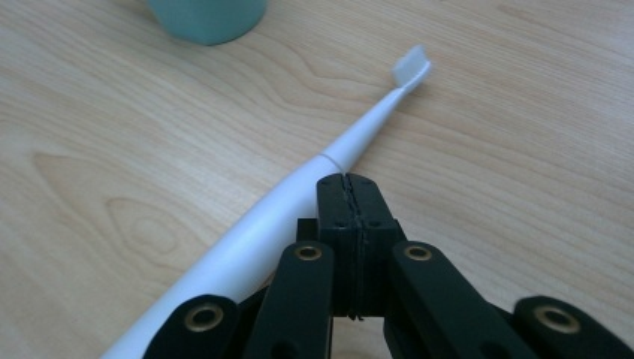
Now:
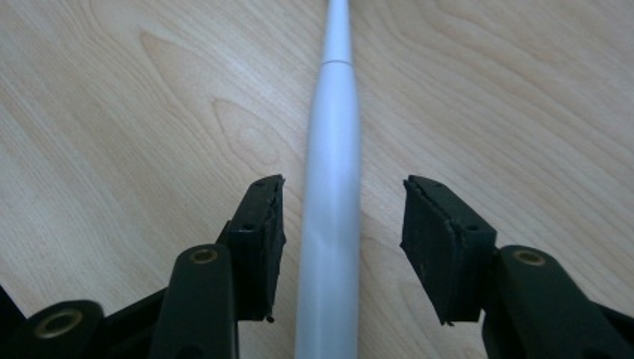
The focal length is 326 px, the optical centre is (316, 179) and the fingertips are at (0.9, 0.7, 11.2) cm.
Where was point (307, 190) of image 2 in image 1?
[201, 263]
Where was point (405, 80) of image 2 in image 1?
[297, 140]
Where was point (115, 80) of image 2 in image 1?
[3, 204]
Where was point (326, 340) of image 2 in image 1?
out of view
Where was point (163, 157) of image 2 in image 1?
[51, 272]
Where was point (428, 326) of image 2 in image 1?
out of view
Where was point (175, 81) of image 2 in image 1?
[68, 191]
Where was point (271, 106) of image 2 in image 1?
[167, 194]
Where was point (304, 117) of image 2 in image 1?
[200, 196]
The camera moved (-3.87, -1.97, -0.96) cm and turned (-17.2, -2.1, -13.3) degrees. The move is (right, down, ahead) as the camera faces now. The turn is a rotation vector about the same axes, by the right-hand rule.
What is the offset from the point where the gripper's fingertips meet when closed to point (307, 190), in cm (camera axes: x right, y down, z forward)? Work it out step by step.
Match in image 1: (201, 263)
Lens distortion: small
Corrected for the turn = (201, 263) rotated by (17.2, 2.1, 13.3) degrees = (212, 138)
Parallax in x = 212 - 307 = -95 px
Pixels from centre = 212 - 316 = -104 px
Depth = (focal length * move right - pixels from centre * move ahead) / parallax = (326 * (-3.87) - (-104) * (-0.96)) / (-95) = (-1261.62 - 99.84) / (-95) = -1361.46 / (-95) = 14.3 cm
Right of the camera = (x - centre x) * depth / focal length = (307 - 316) * 14.3 / 326 = -0.4 cm
Down from the camera = (y - centre y) * depth / focal length = (190 - 179) * 14.3 / 326 = 0.5 cm
From the fingertips = (right, down, depth) - fingertips = (-0.4, 0.5, 14.3) - (0.9, 0.7, 11.2) = (-1.3, -0.2, 3.1) cm
Is that point where the fingertips would close? no
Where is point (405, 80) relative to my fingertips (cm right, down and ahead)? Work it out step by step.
Match in image 1: (297, 140)
Lens distortion: small
Corrected for the turn = (297, 140) rotated by (17.2, 2.1, 13.3) degrees = (330, 32)
Parallax in x = 330 - 405 = -75 px
Pixels from centre = 330 - 316 = 14 px
Depth = (focal length * move right - pixels from centre * move ahead) / parallax = (326 * (-3.87) - 14 * (-0.96)) / (-75) = (-1261.62 - (-13.44)) / (-75) = -1248.18 / (-75) = 16.6 cm
Right of the camera = (x - centre x) * depth / focal length = (405 - 316) * 16.6 / 326 = 4.5 cm
Down from the camera = (y - centre y) * depth / focal length = (80 - 179) * 16.6 / 326 = -5.0 cm
From the fingertips = (right, down, depth) - fingertips = (4.5, -5.0, 16.6) - (0.9, 0.7, 11.2) = (3.6, -5.7, 5.4) cm
Is that point where the fingertips would close? no
